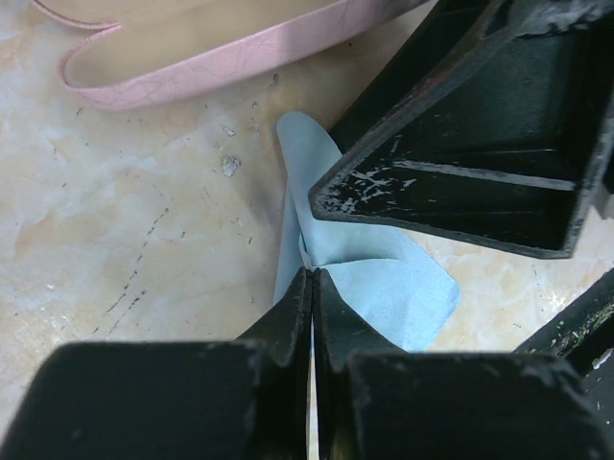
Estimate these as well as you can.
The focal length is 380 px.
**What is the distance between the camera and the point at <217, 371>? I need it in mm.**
Maybe 33 mm.

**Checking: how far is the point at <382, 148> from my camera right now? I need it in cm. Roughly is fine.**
Maybe 11 cm.

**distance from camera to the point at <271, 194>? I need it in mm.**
Roughly 170 mm from the viewpoint.

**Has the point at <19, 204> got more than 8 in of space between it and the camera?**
No.

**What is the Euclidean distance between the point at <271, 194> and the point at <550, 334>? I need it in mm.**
Straight line: 201 mm.

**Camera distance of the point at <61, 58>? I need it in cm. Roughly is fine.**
The depth is 14 cm.

